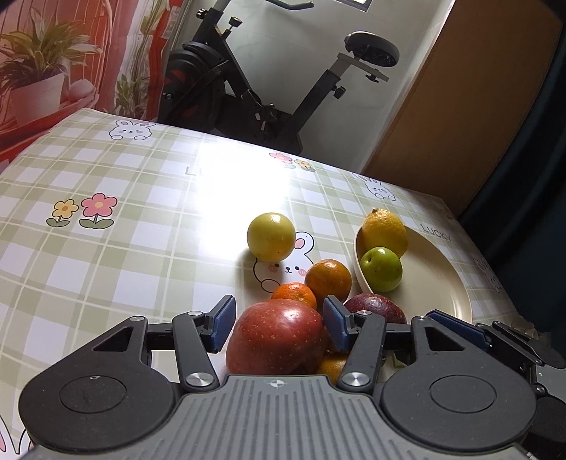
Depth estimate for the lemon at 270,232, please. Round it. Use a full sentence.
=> The estimated depth of the lemon at 270,232 from the camera is 9 inches.
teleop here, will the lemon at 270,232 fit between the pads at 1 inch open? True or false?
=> False.
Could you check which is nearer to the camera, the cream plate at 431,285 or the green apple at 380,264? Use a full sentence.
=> Between the cream plate at 431,285 and the green apple at 380,264, the one closer to the camera is the green apple.
